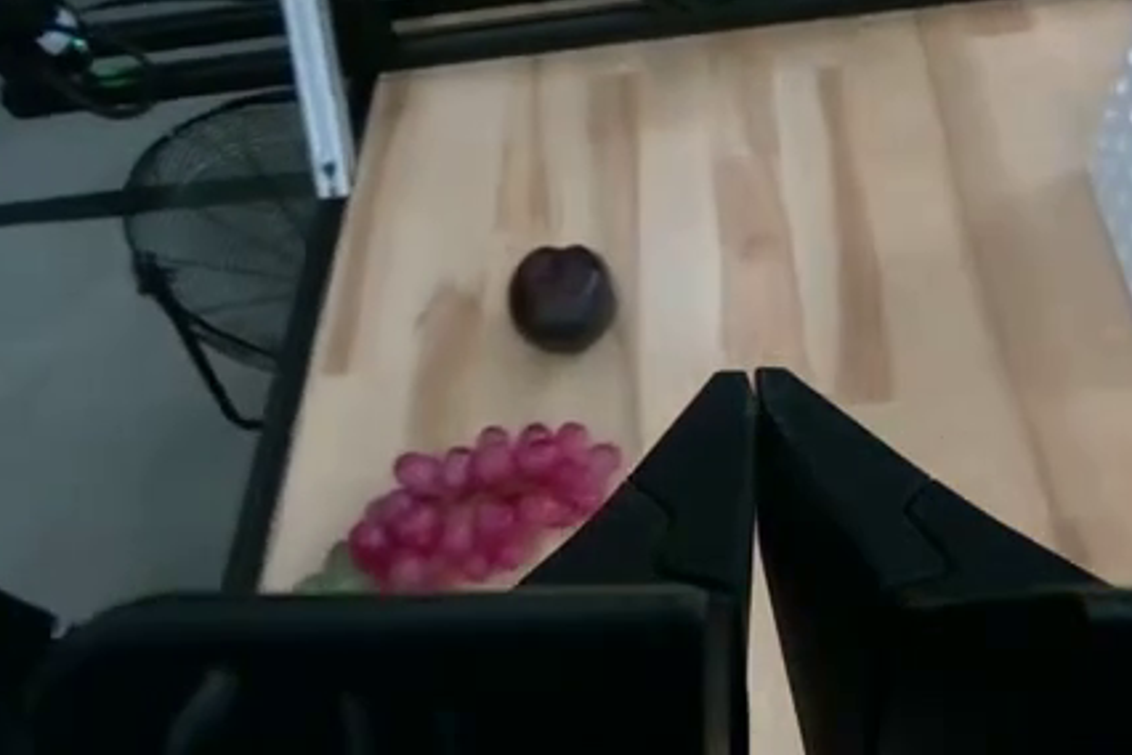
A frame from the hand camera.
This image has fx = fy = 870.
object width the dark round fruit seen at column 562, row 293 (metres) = 0.054
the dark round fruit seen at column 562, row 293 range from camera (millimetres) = 435
